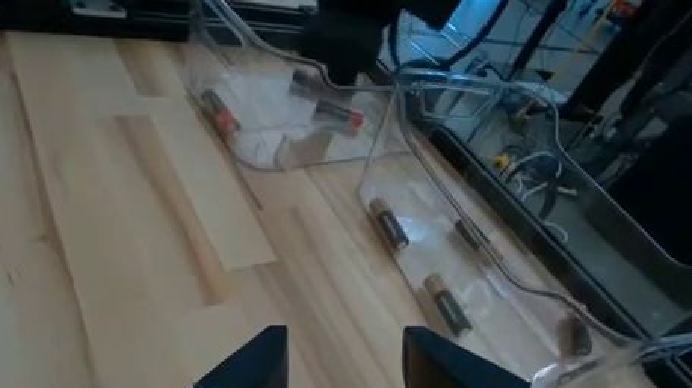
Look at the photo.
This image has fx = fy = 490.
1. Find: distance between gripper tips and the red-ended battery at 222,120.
approx. 36.5cm
